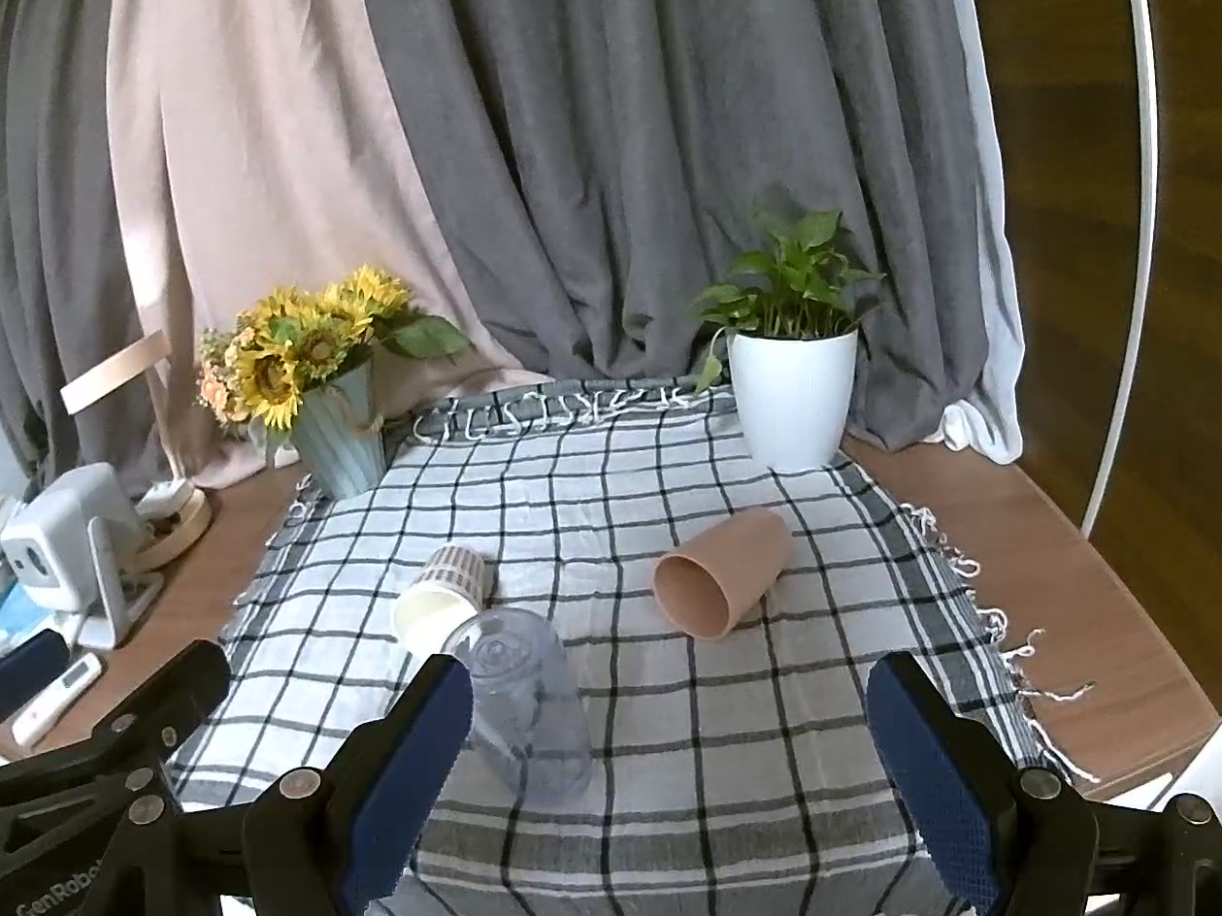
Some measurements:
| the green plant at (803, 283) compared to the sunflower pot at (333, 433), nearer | the green plant |
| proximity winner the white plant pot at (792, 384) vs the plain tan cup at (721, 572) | the plain tan cup |
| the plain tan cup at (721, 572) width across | 6.6 centimeters |
